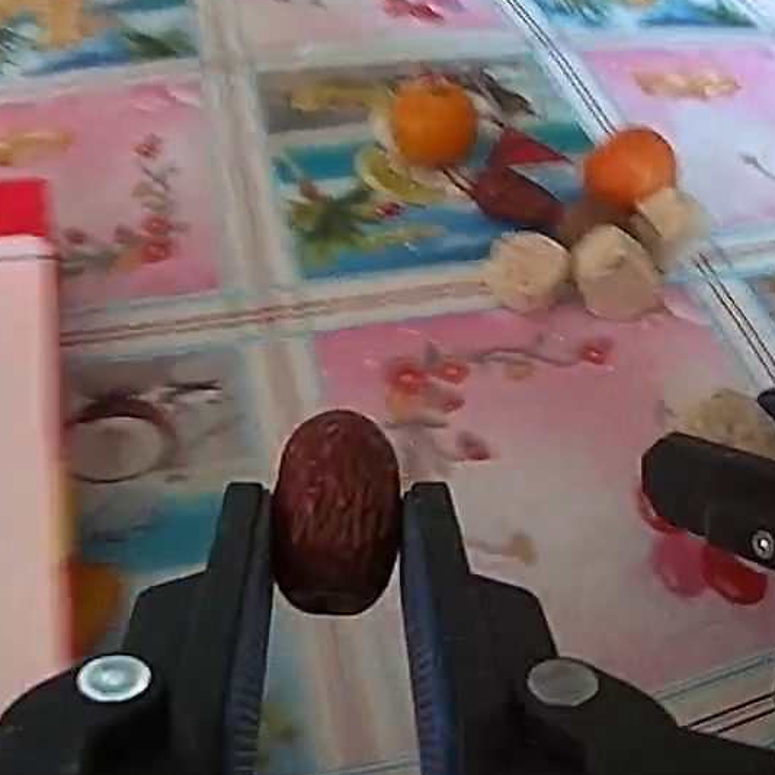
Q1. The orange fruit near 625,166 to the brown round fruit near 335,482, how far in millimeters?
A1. 199 millimeters

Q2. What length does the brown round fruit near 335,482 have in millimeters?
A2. 26 millimeters

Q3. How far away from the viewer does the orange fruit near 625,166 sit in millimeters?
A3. 269 millimeters

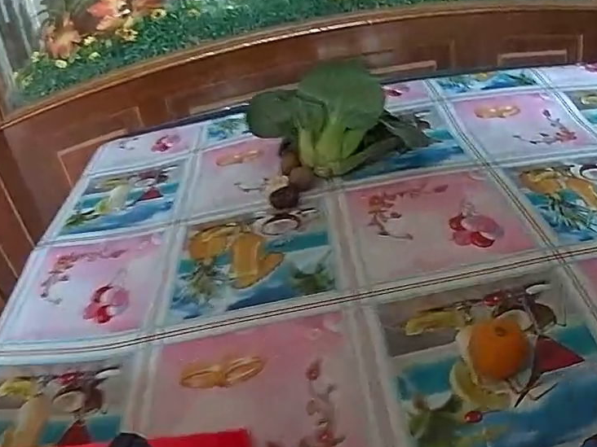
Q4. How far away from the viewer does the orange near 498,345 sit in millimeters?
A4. 248 millimeters

